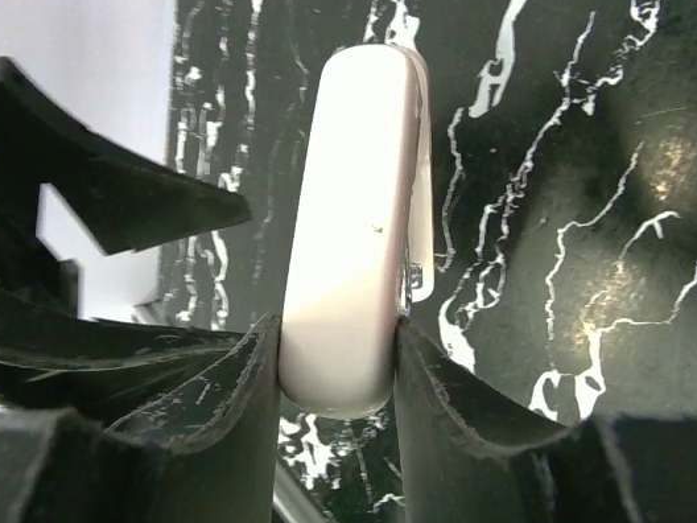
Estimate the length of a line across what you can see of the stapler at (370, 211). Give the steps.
Physical size ≈ 10.4 cm
Endpoints: (340, 418), (395, 45)
Apparent size = √((395 - 340)² + (418 - 45)²) = 377 px
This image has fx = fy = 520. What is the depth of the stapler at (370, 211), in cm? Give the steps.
Distance = focal length × physical size / apparent size = 520 × 10.4 / 377 = 14.3 cm
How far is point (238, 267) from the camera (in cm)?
38.6
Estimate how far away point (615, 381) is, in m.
0.193
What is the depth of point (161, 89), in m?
0.431
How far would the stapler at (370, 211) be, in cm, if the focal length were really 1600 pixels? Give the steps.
Distance = focal length × physical size / apparent size = 1600 × 10.4 / 377 = 44.1 cm
